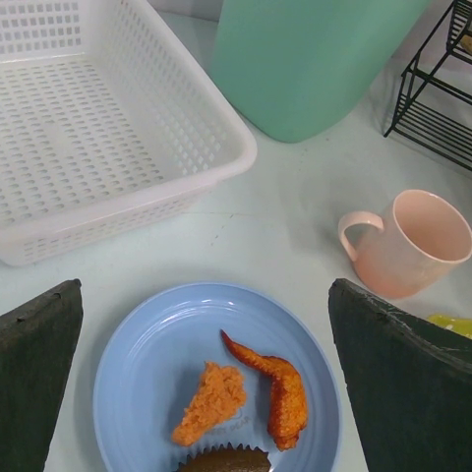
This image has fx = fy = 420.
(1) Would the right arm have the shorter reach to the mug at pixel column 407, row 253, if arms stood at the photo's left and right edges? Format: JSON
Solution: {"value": "yes"}
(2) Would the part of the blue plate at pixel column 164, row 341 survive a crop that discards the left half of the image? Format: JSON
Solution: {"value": "no"}
